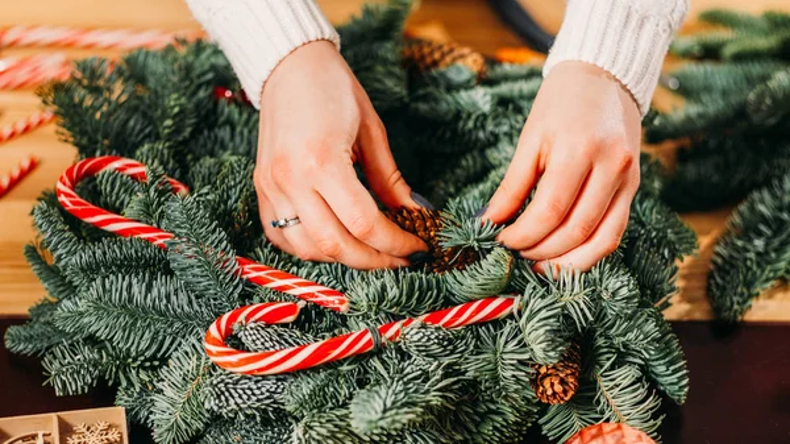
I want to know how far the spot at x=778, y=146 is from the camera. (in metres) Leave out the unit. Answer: 0.608
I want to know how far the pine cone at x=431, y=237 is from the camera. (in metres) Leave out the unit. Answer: 0.451
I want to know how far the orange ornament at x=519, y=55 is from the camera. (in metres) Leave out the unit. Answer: 0.666
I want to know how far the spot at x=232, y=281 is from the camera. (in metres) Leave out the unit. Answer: 0.445
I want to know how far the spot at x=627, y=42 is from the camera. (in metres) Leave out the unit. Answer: 0.468
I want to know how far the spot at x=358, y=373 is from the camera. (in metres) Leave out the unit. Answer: 0.422
